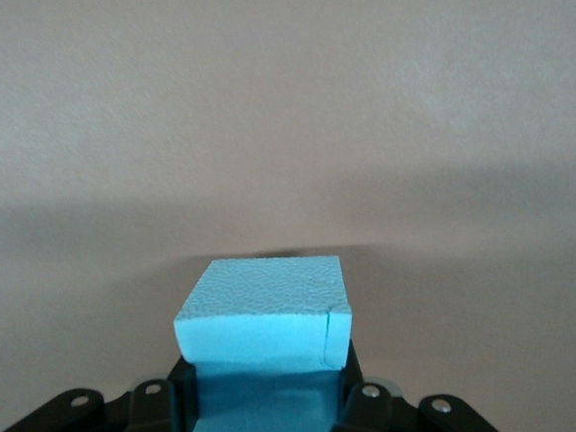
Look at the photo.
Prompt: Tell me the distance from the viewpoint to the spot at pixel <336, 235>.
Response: 0.220 m.

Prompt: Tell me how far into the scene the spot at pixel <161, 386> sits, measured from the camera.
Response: 0.115 m.

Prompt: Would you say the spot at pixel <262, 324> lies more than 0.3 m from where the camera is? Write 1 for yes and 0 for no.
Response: 0

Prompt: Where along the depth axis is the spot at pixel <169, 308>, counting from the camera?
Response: 0.228 m.

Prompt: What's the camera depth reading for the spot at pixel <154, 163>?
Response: 0.214 m.

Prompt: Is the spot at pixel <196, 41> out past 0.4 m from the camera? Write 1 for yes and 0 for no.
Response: 0

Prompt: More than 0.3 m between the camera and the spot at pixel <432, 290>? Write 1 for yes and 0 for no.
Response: 0

